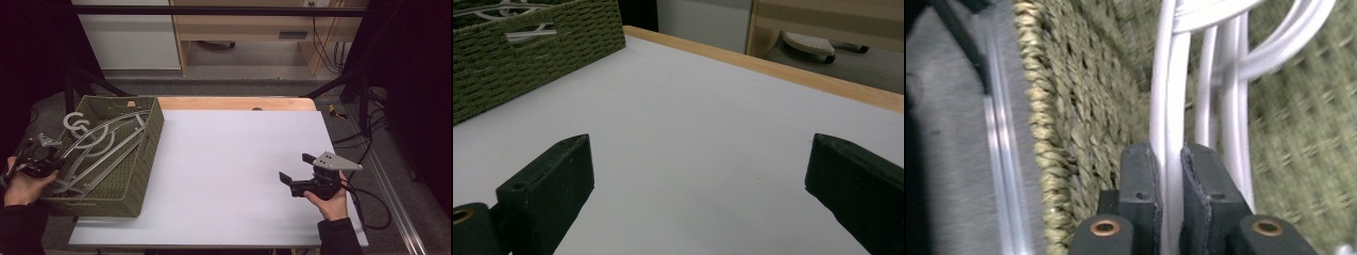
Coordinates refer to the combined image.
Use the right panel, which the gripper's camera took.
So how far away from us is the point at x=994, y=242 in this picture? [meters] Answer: 0.986
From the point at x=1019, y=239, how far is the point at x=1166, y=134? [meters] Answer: 0.978
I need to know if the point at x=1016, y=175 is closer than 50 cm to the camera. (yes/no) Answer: No
